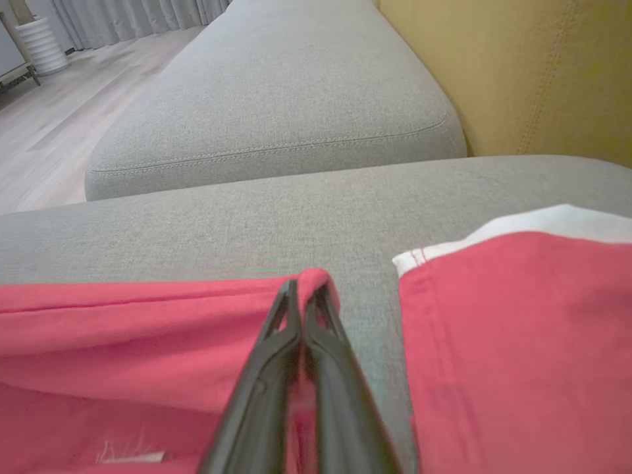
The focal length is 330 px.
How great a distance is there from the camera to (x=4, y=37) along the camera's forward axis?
2.06 metres

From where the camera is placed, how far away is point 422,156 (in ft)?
1.37

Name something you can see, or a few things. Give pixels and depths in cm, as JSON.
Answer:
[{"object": "white ribbed cylinder", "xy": [42, 46], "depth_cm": 239.1}]

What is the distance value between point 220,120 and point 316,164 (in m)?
0.15

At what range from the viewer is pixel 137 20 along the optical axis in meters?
2.98

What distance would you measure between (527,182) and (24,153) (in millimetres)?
1917

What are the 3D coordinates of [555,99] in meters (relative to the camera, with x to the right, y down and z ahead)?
(0.245, -0.141, 0.347)

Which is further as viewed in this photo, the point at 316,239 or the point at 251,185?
the point at 251,185

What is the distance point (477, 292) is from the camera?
0.13 m

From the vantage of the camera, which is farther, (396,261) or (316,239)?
(316,239)

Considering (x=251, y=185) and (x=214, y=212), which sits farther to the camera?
(x=251, y=185)

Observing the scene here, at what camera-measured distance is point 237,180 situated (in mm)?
423

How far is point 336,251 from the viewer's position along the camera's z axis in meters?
0.20

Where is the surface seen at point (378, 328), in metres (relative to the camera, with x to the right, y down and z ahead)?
(0.031, 0.045, 0.159)

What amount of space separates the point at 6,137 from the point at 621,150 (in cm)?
234.2

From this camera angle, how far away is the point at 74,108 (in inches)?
69.30

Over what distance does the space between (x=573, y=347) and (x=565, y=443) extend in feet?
0.10

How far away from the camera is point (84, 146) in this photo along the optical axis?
52.94 inches
